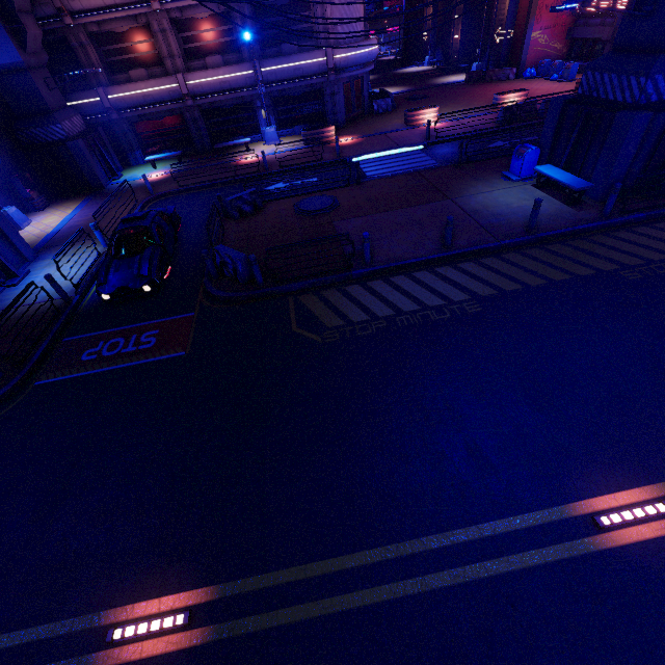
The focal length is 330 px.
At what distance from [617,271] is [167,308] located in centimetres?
1362

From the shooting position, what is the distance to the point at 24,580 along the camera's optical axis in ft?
18.4

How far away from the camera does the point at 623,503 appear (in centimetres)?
531

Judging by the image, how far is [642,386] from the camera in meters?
6.76

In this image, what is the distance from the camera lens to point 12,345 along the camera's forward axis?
401 inches

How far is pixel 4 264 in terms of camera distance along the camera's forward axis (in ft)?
42.2

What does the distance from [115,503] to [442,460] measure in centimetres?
624

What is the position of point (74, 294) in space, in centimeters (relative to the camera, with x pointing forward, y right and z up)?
(1197, -929, 137)

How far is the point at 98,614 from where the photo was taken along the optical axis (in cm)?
512

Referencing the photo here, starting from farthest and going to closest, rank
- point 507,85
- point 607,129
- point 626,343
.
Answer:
point 507,85 → point 607,129 → point 626,343

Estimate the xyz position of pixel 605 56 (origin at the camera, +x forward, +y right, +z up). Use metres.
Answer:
(11.49, 9.43, 9.53)

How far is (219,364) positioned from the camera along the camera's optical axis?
8.74 meters

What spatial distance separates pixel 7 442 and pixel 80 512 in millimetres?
3253

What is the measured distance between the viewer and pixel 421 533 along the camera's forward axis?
5359 mm

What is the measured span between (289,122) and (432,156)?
1252 cm

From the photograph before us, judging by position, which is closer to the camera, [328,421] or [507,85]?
[328,421]

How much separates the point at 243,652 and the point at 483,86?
3926cm

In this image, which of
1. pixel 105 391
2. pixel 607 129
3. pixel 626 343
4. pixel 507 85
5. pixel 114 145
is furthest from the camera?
pixel 507 85

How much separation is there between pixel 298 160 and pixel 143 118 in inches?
487

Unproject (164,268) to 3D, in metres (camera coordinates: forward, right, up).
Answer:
(11.44, -5.77, 2.20)

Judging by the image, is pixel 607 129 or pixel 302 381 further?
pixel 607 129

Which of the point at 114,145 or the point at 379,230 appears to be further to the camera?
the point at 114,145

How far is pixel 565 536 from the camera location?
509 cm
